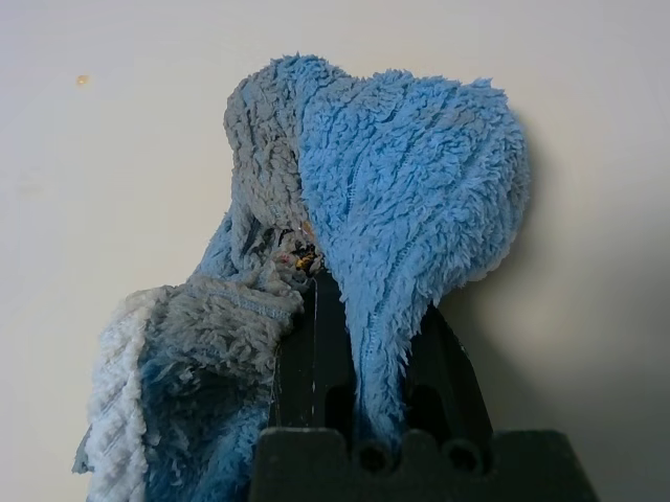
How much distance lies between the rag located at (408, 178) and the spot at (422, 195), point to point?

Approximately 5 millimetres

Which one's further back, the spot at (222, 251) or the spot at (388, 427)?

The spot at (222, 251)

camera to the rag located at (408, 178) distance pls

Approximately 94 millimetres

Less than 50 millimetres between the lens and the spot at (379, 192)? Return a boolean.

False

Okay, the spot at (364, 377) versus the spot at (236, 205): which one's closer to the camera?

The spot at (364, 377)

